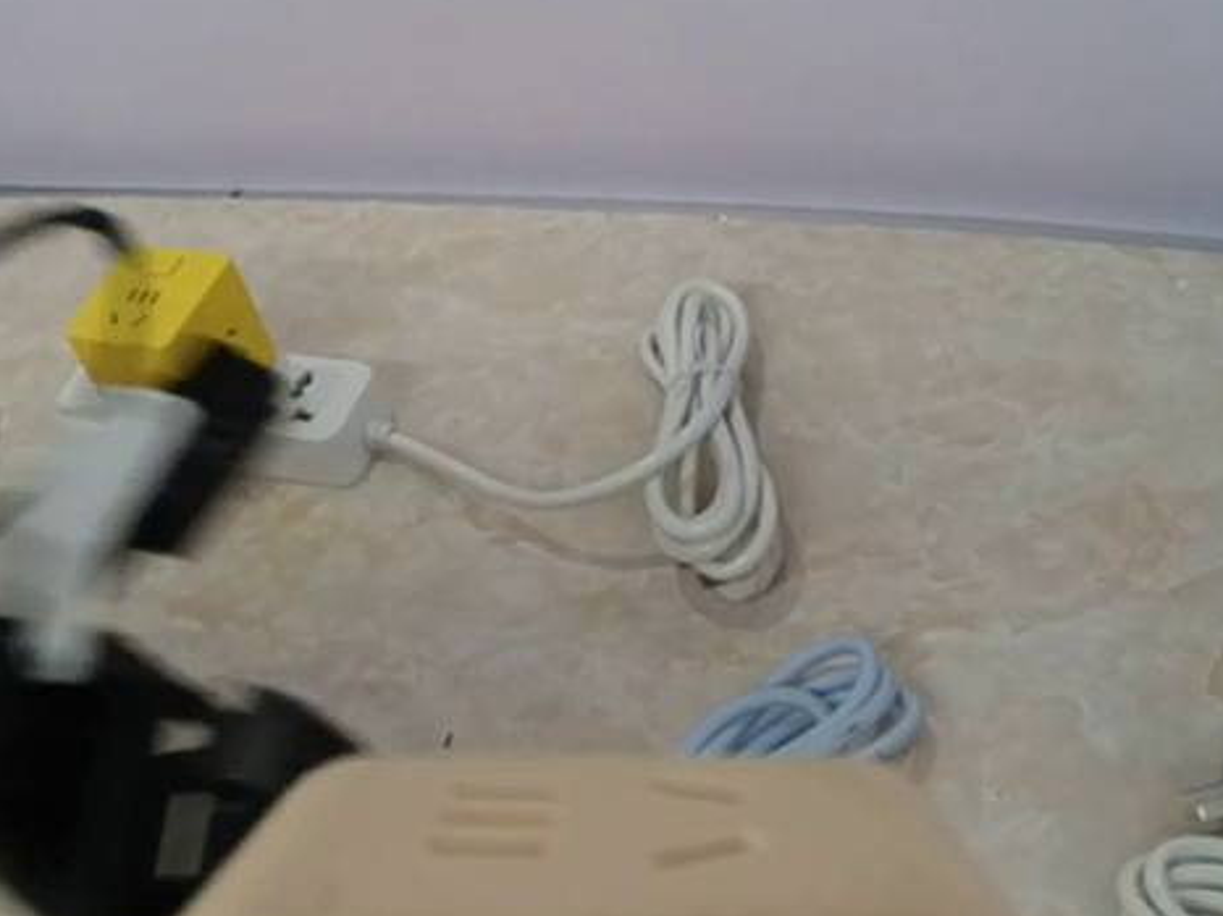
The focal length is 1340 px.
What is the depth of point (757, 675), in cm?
48.4
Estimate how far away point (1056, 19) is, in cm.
55.6
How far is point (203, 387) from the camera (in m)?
0.321
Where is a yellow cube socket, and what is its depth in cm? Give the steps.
Pixel: (156, 308)
Edge pixels: (68, 335), (251, 299)
Apparent size = √((251 - 68)² + (335 - 299)²) = 187 px
True size ≈ 8.0 cm
Depth = focal length · true size / apparent size = 1340 · 8.0 / 187 = 57.3 cm
